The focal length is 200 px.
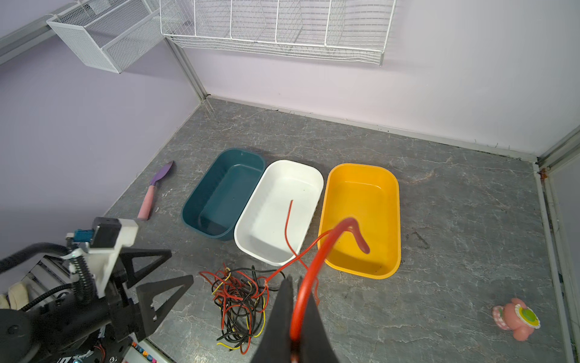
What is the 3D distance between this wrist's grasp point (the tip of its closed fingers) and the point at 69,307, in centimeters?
34.1

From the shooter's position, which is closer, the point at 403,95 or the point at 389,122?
the point at 403,95

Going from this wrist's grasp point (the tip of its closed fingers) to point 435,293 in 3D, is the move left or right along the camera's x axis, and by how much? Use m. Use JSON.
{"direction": "right", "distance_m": 0.287}

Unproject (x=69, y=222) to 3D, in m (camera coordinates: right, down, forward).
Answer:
(-0.688, 0.138, 0.625)

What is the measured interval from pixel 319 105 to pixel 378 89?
0.20 metres

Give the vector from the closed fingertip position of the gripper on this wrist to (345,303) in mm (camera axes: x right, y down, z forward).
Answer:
(109, 202, 330)

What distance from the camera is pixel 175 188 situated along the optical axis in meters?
0.66

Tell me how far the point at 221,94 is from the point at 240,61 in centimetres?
21.2

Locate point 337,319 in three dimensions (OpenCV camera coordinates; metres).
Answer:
(0.089, 0.275, 0.413)

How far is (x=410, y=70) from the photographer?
52.5 cm

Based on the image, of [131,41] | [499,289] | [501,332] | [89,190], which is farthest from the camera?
[89,190]

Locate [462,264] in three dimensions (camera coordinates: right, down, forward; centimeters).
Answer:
(35.7, 17.8, 42.9)

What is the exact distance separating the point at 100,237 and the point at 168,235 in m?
0.34

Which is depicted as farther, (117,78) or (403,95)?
(117,78)

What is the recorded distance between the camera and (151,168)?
2.376 feet

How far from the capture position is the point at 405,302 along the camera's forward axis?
0.41m

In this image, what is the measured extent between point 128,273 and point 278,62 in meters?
0.64

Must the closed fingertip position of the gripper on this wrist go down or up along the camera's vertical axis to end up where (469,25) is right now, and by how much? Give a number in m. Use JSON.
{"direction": "up", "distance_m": 0.337}

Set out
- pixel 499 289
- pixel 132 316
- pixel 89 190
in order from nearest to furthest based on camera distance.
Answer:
pixel 132 316, pixel 499 289, pixel 89 190

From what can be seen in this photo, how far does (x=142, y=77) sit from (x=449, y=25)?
0.91 metres

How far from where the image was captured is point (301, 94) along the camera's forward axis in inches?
28.24

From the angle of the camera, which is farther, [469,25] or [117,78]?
[117,78]

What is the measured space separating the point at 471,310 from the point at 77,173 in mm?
1044

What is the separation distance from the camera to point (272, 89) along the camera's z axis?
755 millimetres

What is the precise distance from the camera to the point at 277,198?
57.2cm

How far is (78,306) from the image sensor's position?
259 mm

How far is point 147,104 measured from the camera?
2.449 feet
